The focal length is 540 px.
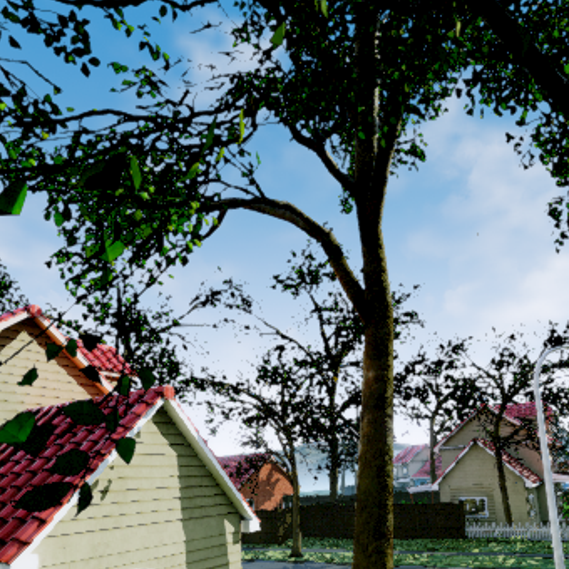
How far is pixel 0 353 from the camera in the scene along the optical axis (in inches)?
582

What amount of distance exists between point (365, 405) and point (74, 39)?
12.2 metres

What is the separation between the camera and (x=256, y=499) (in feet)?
155

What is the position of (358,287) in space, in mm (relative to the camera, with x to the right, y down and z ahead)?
(2344, 212, 16691)

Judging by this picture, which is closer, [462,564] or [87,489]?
[87,489]

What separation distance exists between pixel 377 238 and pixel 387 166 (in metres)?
2.16

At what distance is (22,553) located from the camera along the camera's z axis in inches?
336

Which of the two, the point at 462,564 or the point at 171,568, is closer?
the point at 171,568

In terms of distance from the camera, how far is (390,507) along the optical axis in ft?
46.3

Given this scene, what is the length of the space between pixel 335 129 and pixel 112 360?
34.6 ft

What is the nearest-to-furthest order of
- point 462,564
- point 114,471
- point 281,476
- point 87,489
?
point 87,489 < point 114,471 < point 462,564 < point 281,476

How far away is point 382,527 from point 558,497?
1377 inches

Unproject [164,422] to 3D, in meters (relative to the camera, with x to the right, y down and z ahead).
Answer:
(-2.79, 3.32, 12.37)

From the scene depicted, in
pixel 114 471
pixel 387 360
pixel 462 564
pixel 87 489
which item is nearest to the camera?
pixel 87 489

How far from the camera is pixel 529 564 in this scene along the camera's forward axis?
2303 centimetres

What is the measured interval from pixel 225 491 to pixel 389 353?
242 inches

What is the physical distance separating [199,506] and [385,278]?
855 centimetres

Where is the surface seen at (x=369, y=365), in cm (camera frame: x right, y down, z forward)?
(253, 250, 1556)

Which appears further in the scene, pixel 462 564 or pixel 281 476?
pixel 281 476

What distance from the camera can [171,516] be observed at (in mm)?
11746

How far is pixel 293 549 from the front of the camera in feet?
98.5

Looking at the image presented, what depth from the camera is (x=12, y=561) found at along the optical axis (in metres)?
8.36

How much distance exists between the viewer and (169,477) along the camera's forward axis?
474 inches
